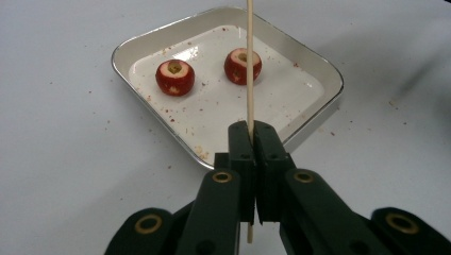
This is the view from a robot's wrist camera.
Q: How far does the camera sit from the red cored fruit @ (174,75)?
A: 16.9 cm
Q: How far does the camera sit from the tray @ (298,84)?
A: 20.6 cm
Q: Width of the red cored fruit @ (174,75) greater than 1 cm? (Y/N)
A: Y
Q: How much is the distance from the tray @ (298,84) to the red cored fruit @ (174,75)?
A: 10.9 cm
